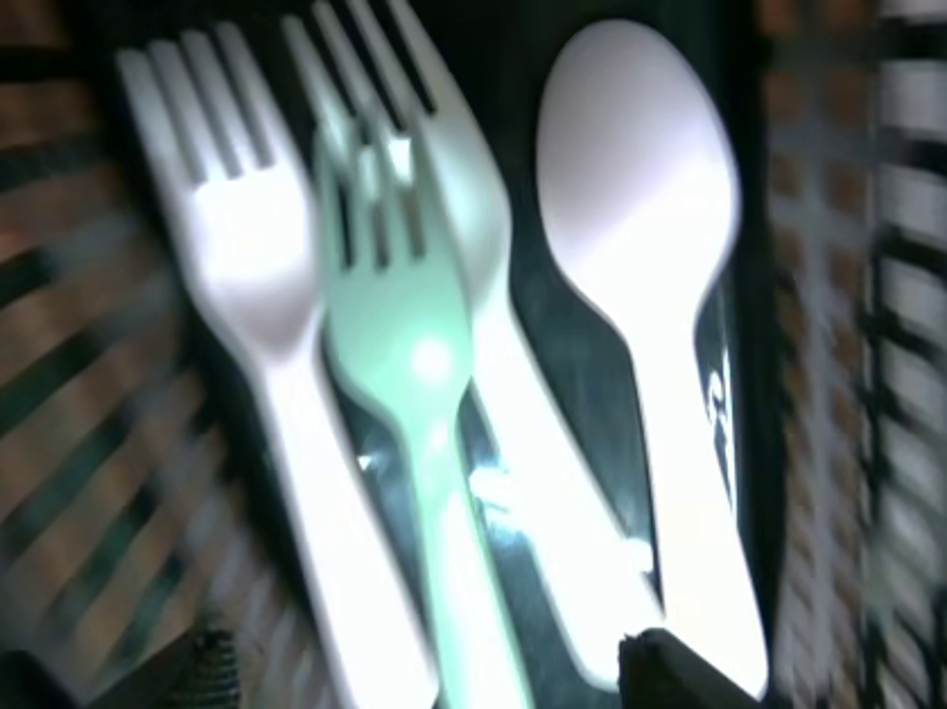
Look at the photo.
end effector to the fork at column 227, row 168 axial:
6.5 cm
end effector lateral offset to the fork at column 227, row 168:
Left 3.3 cm
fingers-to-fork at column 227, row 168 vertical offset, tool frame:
Up 5.3 cm
